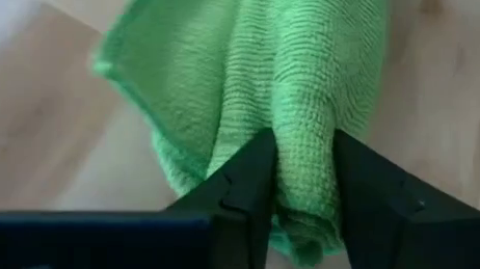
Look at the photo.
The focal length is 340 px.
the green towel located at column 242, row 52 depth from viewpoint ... 114 mm
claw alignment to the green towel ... 21 mm to the left and 28 mm up
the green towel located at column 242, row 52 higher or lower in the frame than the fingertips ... higher
